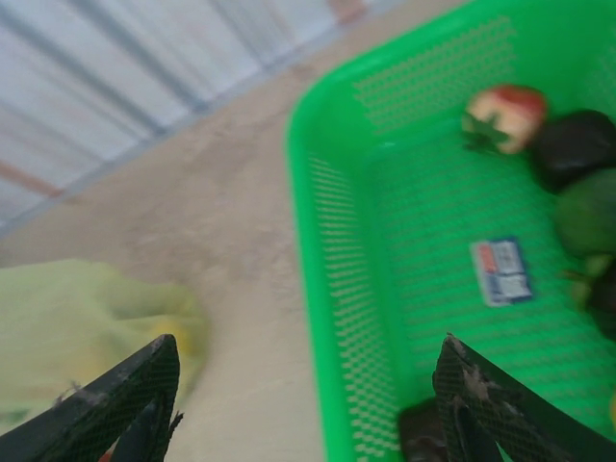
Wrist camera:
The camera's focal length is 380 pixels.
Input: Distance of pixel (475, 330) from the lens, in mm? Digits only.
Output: 302
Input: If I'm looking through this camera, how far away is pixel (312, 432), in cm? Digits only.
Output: 33.8
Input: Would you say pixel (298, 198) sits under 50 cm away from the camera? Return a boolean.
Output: True
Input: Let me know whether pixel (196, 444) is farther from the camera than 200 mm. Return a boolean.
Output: True
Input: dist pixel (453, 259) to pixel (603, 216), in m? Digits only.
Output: 0.117
